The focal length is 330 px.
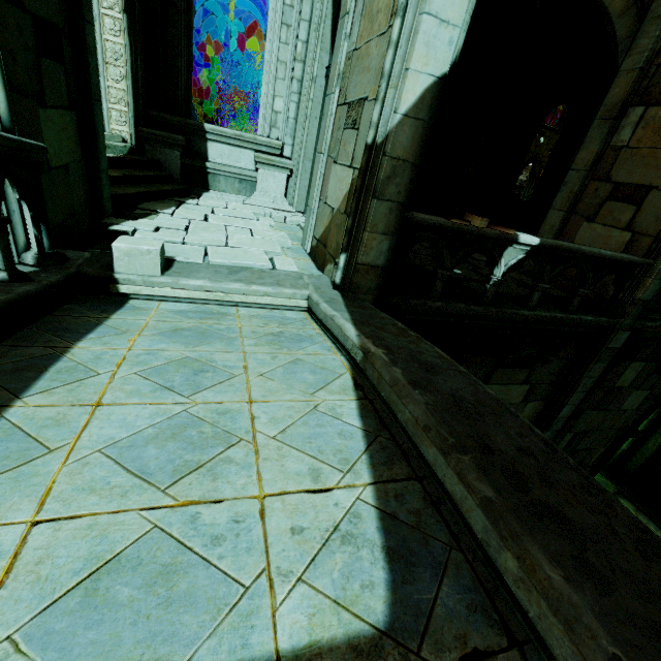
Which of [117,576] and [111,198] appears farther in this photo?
[111,198]

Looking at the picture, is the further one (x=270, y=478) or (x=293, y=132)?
(x=293, y=132)

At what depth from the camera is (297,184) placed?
29.1 ft

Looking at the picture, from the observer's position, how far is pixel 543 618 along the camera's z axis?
1.19 m

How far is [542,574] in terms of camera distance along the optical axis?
1.23 meters

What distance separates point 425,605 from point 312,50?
9.92 meters

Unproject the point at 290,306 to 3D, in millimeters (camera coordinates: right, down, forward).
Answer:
(-552, -337, 4586)

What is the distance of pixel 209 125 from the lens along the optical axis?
312 inches

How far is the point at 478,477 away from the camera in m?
1.59

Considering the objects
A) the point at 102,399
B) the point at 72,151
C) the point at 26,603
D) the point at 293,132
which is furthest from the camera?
the point at 293,132

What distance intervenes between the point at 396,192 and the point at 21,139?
11.8 feet

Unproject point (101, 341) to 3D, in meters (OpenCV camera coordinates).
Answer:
(-1.91, 0.09, 2.76)

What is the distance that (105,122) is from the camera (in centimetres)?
722

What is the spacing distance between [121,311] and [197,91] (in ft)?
49.2

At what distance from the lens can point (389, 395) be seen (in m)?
2.29

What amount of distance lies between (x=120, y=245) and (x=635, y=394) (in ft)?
38.4

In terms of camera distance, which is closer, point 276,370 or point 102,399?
point 102,399

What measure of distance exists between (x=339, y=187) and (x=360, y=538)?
15.1 ft

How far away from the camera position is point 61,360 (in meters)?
2.38

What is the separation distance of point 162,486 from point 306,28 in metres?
9.85

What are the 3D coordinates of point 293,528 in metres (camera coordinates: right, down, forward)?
(-0.17, 0.91, 1.52)

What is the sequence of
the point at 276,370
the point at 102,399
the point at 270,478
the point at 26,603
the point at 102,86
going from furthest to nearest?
the point at 102,86 → the point at 276,370 → the point at 102,399 → the point at 270,478 → the point at 26,603

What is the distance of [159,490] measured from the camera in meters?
1.57
